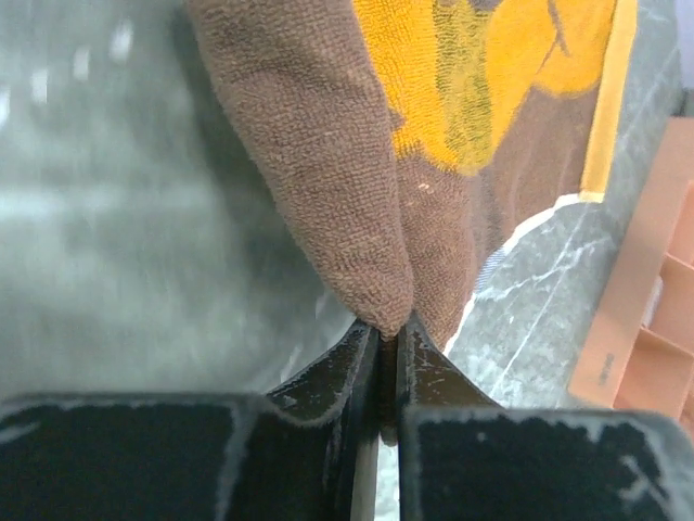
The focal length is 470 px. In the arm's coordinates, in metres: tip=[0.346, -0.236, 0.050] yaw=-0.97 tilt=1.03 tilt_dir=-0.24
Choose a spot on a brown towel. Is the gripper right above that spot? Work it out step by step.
Brown towel: at (409, 105)
Going straight down, the gripper lands at: (303, 288)
Offset right in the picture ≈ 0.032 m
Offset up in the picture ≈ 0.066 m
Picture right, in the arm's axes = (cos(yaw), sin(yaw)) = (cos(-0.97), sin(-0.97)) = (0.565, -0.825)
Picture up, in the arm's axes = (-sin(yaw), cos(yaw)) = (0.825, 0.565)
Move = offset right × picture right + offset up × picture up = 0.032 × (0.565, -0.825) + 0.066 × (0.825, 0.565) = (0.073, 0.011) m
Target = tip + move = (0.346, -0.236) + (0.073, 0.011) = (0.419, -0.225) m
Distance to move = √(0.073² + 0.011²) = 0.074 m
Lined up (within 0.02 m)? 0.074 ≥ 0.02, so no
